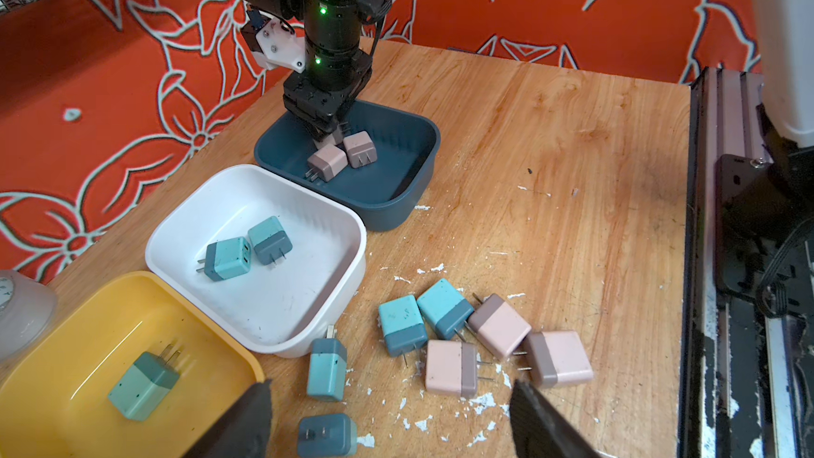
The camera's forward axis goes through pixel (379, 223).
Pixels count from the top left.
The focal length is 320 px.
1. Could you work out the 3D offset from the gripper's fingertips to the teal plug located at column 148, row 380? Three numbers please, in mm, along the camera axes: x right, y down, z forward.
(-234, 99, 213)
